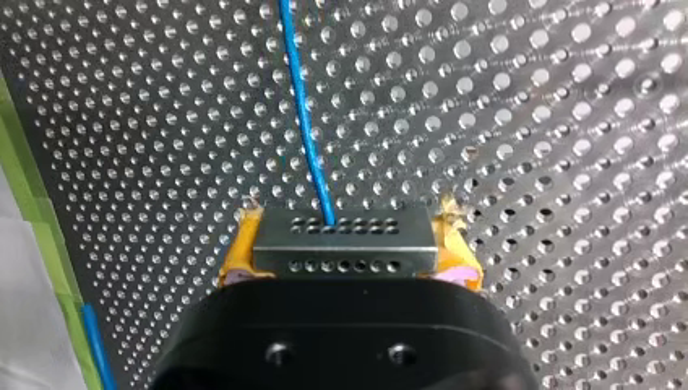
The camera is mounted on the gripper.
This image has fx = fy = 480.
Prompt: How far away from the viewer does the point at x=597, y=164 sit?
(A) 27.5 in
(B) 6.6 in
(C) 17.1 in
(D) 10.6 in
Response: D

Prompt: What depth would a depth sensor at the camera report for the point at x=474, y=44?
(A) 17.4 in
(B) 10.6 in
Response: B

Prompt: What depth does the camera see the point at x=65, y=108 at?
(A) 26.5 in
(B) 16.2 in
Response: B

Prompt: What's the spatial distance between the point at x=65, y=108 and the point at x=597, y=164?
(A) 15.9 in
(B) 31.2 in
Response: A

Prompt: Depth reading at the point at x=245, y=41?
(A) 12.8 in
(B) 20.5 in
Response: A

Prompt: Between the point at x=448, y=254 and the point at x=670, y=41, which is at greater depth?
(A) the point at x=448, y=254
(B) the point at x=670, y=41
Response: B

